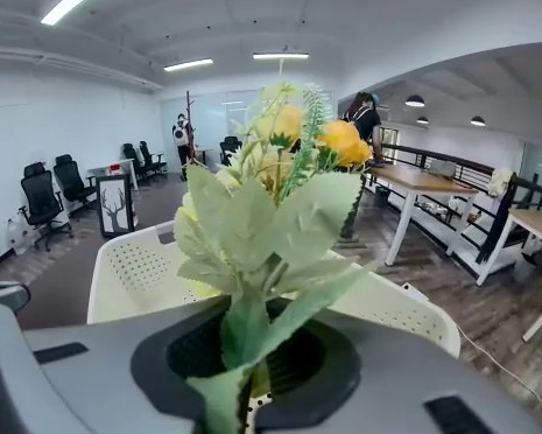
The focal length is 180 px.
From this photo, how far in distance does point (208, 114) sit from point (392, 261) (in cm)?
527.2

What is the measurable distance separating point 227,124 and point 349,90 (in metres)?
3.30

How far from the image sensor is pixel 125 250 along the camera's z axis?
0.22 meters

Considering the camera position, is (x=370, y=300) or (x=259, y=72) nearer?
(x=370, y=300)

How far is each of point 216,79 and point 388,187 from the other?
4.98m

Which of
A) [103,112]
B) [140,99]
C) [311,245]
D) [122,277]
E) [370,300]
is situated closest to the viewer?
[311,245]

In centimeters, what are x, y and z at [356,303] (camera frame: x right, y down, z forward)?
(9.9, 10.0, 18.5)

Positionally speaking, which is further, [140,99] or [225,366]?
[140,99]

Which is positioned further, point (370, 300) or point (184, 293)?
point (184, 293)

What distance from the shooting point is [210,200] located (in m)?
0.10

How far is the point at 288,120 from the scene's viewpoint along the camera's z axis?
0.318 ft

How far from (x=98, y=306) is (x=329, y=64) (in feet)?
18.70

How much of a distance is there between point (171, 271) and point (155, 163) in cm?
529.9

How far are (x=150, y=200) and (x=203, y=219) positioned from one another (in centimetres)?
90.1

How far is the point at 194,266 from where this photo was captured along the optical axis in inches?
3.91

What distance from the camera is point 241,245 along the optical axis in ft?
0.30

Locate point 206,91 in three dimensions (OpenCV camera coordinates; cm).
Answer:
(-174.1, -354.5, 412.4)

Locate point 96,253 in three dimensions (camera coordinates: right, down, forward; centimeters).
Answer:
(-51.3, 11.5, 37.5)

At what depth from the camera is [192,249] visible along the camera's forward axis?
0.10 metres

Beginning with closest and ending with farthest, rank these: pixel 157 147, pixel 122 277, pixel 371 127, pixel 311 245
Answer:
pixel 311 245
pixel 122 277
pixel 371 127
pixel 157 147

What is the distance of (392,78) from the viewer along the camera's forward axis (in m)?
2.24

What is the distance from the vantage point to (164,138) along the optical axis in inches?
181.48

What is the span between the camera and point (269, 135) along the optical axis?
0.10 meters
